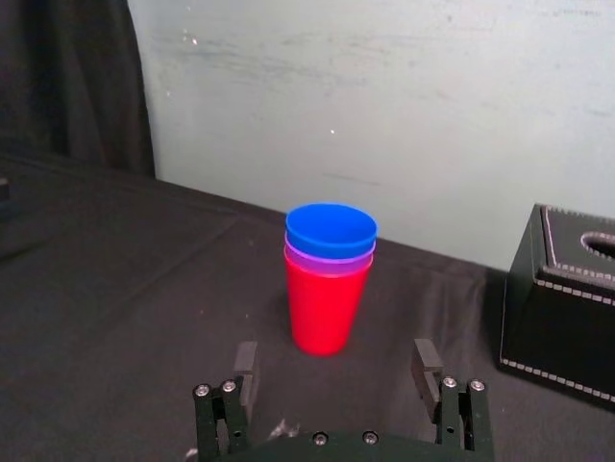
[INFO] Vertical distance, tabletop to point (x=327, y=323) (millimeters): 36
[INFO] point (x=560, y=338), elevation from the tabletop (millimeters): 49
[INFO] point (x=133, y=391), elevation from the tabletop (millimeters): 0
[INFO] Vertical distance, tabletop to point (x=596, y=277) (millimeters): 96
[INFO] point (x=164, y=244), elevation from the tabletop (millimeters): 0
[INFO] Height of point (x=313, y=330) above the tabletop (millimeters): 26
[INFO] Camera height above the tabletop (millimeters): 221
